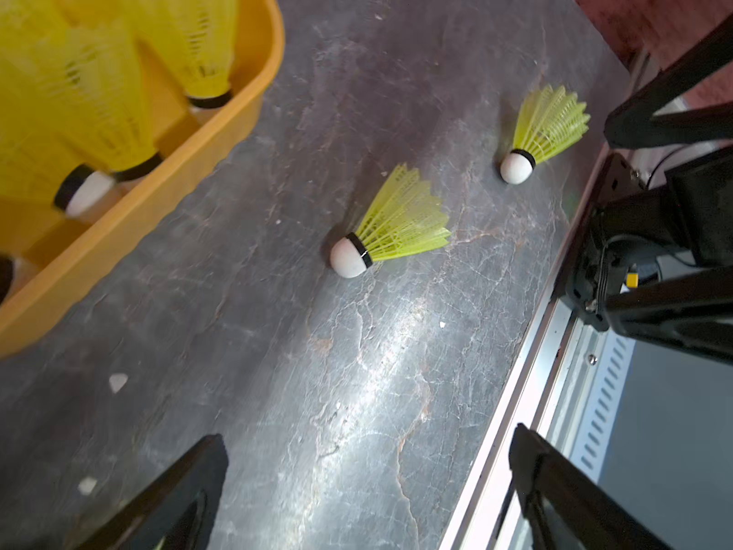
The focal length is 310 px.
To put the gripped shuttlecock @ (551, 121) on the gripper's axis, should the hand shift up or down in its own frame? Shift up.
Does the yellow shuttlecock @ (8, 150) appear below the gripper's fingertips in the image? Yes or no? No.
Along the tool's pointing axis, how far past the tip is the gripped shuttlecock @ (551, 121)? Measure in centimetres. 24.2 cm along the approach axis.
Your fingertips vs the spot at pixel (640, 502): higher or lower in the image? In the image, the fingertips appear higher than the spot at pixel (640, 502).
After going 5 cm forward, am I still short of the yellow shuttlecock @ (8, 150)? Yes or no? Yes
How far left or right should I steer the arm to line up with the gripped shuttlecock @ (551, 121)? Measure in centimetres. Something like 16.5 cm to the right.
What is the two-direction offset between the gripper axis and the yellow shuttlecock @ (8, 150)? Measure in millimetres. It's 159 mm to the left and 72 mm up.
